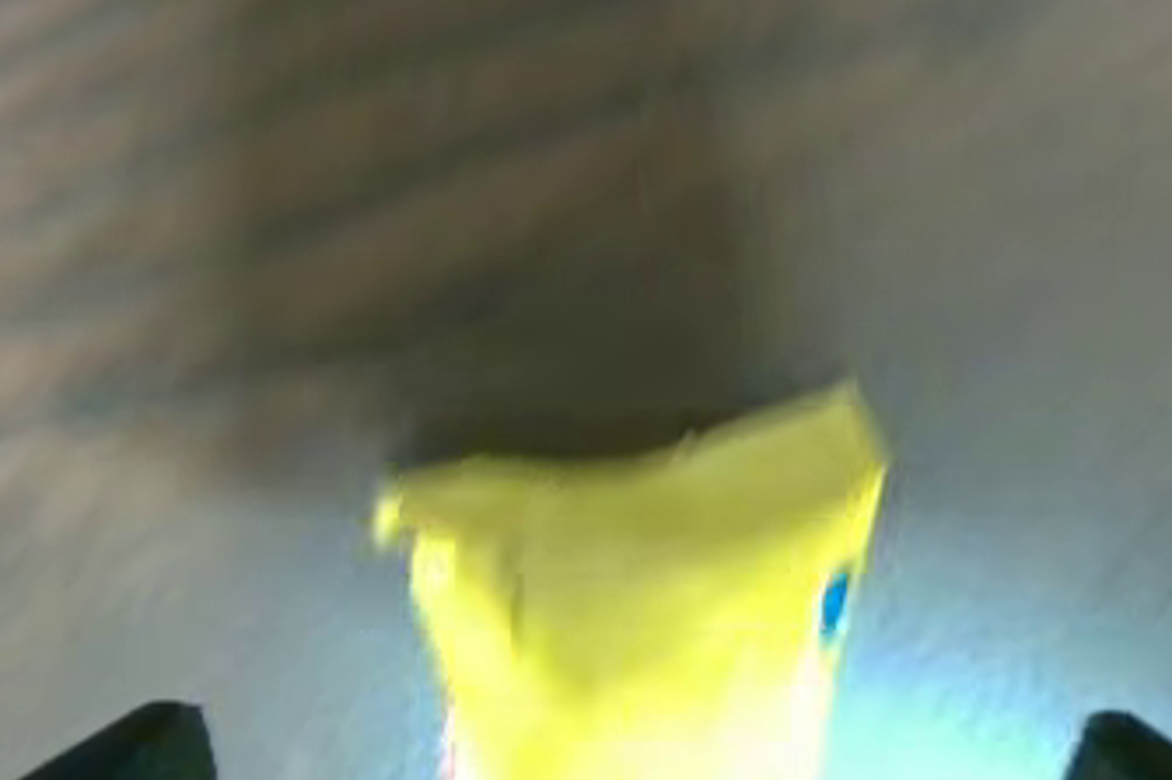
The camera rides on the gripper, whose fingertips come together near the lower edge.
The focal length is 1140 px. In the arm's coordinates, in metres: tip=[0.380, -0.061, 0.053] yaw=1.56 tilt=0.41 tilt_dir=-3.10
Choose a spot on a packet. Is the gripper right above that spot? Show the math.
Packet: pixel (641, 624)
Where the gripper would land: (631, 634)
Error right in the image ≈ 0.001 m
Error up in the image ≈ 0.001 m
Image right, in the arm's axes = (cos(yaw), sin(yaw)) = (cos(1.56), sin(1.56)) = (0.011, 1.000)
Image up, in the arm's axes = (-sin(yaw), cos(yaw)) = (-1.000, 0.011)
Move = error right × image right + error up × image up = 0.001 × (0.011, 1.000) + 0.001 × (-1.000, 0.011) = (-0.001, 0.001) m
Target = tip + move = (0.380, -0.061) + (-0.001, 0.001) = (0.379, -0.060) m
Distance to move = √((-0.001)² + 0.001²) = 0.001 m
Lined up (within 0.02 m)? 0.001 < 0.02, so yes
